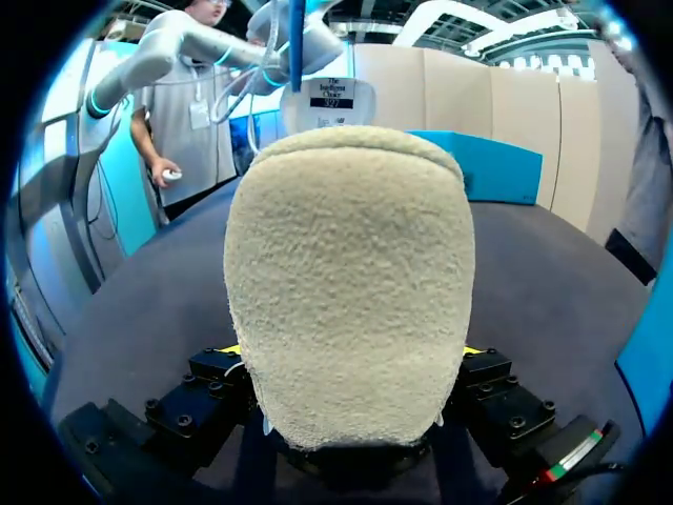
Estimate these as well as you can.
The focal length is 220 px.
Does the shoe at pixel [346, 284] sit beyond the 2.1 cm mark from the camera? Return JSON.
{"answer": true}

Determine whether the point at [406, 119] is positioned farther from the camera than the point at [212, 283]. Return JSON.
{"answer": true}

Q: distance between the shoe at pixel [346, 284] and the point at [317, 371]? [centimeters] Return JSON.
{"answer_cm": 2.4}

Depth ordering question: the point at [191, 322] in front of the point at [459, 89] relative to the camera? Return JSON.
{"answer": true}

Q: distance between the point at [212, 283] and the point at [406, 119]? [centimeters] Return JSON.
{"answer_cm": 207.6}

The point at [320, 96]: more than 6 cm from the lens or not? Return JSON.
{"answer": true}

